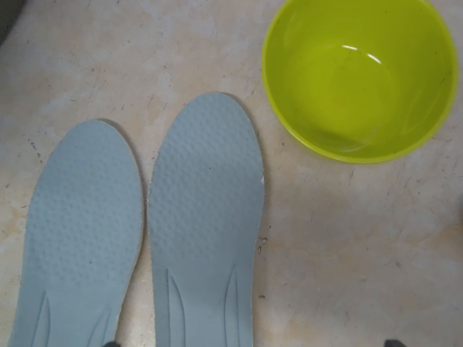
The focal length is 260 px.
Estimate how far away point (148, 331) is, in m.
0.180
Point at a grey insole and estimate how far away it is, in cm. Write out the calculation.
Location: (83, 235)
Edge pixels: (22, 264), (127, 282)
Size in the image = sqrt((127 - 22)^2 + (282 - 264)^2) = 107 px
True size ≈ 7.5 cm
Distance = focal length * true size / size in the image = 260 * 7.5 / 107 = 18.2 cm
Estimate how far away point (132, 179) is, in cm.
19.2
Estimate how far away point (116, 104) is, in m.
0.204
